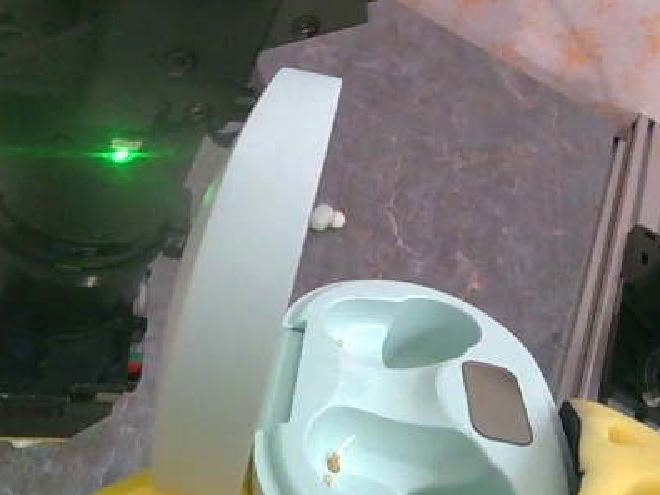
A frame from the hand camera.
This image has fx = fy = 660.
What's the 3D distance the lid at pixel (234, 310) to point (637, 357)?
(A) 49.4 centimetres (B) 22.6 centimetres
(A)
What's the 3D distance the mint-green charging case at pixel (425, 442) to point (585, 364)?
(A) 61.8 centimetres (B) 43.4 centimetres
(B)
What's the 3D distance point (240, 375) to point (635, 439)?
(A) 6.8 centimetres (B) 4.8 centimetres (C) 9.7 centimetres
(B)
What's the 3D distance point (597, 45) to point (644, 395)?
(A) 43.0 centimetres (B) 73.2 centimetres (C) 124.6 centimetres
(A)
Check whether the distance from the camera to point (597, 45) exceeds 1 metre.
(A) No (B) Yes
(A)
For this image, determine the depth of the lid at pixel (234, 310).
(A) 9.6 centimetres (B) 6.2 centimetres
(B)
